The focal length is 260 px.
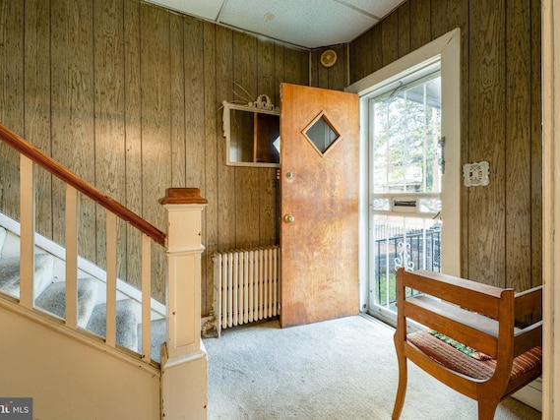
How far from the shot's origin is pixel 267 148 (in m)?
2.45

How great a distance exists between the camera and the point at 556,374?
50 centimetres

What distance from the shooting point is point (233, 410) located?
4.47 feet

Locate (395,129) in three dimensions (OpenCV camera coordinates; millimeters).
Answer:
(979, -685, 2222)

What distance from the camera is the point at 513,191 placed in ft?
4.74

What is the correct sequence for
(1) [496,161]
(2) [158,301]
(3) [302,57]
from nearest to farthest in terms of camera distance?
(1) [496,161] → (2) [158,301] → (3) [302,57]

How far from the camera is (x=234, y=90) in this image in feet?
7.60

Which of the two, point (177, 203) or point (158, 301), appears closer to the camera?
point (177, 203)

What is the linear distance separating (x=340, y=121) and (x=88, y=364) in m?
2.35

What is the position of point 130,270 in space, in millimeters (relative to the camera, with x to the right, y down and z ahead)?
(-1174, 472, 2053)

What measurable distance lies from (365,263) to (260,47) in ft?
7.37

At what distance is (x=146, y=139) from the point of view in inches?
80.8

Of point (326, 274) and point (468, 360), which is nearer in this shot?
point (468, 360)

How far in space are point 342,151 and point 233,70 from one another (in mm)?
1211

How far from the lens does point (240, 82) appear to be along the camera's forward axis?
2340 millimetres

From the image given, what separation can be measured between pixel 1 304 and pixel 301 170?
1.90 meters

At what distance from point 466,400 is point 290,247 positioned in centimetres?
142

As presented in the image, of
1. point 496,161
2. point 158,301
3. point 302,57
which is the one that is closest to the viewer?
point 496,161

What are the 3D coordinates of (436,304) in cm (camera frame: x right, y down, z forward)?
(71, 43, 118)

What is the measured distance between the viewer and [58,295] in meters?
1.56

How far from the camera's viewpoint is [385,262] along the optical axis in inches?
94.2

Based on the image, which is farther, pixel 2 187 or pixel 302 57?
pixel 302 57

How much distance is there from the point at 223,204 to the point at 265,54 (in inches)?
56.8
